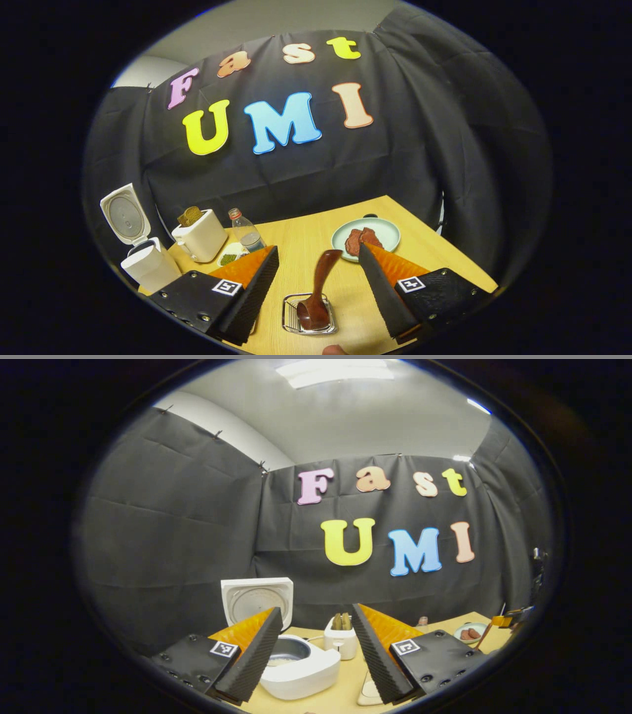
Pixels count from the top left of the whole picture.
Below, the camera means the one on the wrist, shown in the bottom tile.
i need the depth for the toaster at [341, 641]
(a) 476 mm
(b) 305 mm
a
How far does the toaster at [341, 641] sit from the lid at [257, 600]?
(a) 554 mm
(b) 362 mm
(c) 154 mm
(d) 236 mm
b
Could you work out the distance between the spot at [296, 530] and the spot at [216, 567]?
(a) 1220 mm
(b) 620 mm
b
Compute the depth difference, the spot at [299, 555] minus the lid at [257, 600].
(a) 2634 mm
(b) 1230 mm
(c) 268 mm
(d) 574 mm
d
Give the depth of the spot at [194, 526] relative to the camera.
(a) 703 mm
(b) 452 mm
a
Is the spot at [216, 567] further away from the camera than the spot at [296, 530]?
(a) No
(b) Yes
a
